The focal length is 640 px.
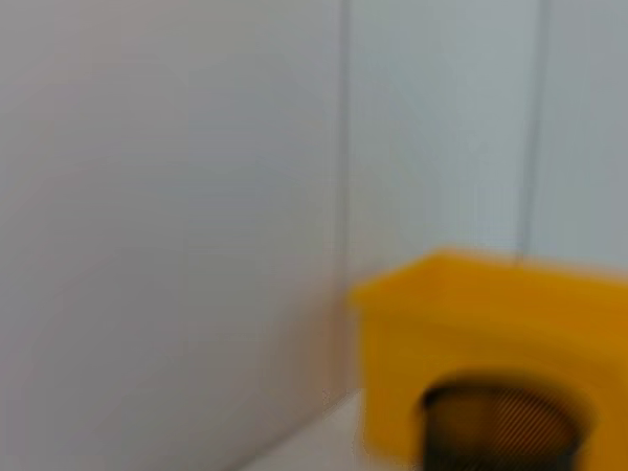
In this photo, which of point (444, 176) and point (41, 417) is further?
point (444, 176)

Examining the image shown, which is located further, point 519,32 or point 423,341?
point 519,32

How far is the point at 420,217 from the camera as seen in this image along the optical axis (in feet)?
1.983

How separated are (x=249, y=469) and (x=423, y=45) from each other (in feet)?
1.237

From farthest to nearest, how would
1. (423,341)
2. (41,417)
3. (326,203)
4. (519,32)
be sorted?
(519,32) → (326,203) → (423,341) → (41,417)

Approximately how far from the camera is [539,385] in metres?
0.340

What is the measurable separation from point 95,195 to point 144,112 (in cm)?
5.3

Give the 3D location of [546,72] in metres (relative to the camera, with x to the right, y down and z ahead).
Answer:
(0.281, -0.197, 0.777)

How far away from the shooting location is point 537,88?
785mm

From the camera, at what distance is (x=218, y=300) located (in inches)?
16.15

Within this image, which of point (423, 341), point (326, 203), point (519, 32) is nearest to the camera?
point (423, 341)

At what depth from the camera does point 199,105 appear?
14.76 inches

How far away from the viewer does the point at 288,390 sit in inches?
18.86

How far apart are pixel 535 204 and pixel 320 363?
0.441m

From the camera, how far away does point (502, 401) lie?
0.351 m

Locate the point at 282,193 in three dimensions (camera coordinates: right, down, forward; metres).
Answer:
(-0.022, -0.030, 0.444)

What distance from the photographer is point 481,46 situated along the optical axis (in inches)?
25.77

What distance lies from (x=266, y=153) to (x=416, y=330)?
15.3 centimetres

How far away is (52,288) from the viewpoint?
320mm

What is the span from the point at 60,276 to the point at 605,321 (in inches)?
14.35

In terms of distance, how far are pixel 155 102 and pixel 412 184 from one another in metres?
0.295

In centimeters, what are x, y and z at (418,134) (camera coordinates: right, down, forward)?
(9.4, -9.2, 58.0)

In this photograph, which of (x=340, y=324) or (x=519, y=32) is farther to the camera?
(x=519, y=32)
